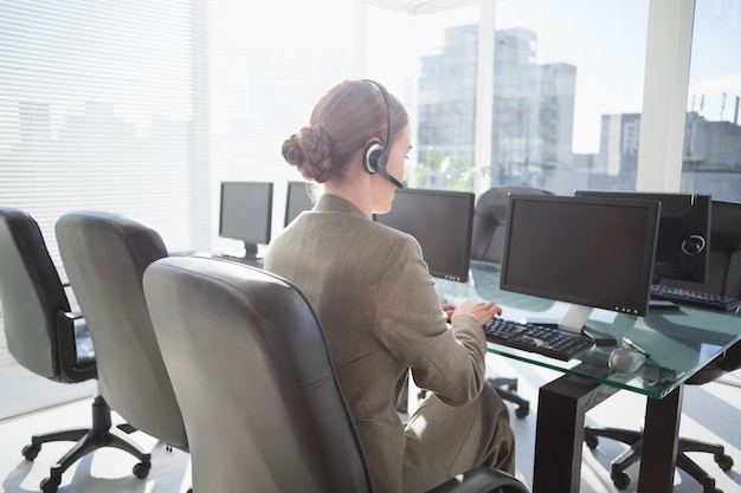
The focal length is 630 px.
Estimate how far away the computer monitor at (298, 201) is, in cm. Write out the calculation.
Endpoints: (290, 181), (287, 226)
True size ≈ 26.4 cm
Size in pixels = sqrt((290 - 287)^2 + (226 - 181)^2) = 45 px
Distance = focal length * true size / size in pixels = 630 * 26.4 / 45 = 369.6 cm
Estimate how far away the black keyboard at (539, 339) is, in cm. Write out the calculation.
Endpoints: (485, 325), (586, 350)
True size ≈ 31.8 cm
Size in pixels = sqrt((586 - 485)^2 + (350 - 325)^2) = 104 px
Distance = focal length * true size / size in pixels = 630 * 31.8 / 104 = 192.6 cm
